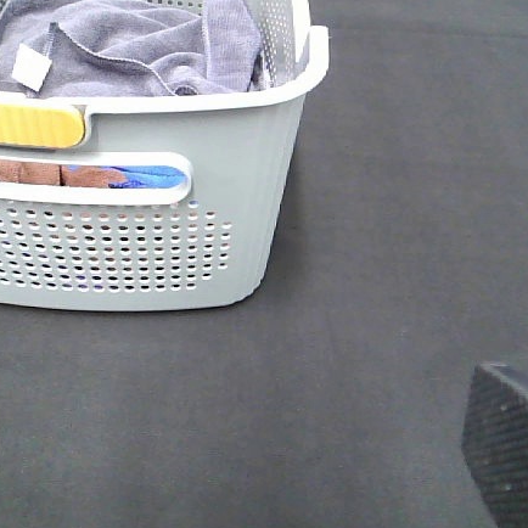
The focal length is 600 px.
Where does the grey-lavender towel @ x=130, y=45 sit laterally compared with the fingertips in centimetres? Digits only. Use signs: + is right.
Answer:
-7.1
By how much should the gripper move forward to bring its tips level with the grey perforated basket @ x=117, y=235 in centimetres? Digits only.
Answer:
23.0
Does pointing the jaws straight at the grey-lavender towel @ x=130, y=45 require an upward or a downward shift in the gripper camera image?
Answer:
up
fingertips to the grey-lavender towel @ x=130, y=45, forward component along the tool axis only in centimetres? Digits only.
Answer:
42.0
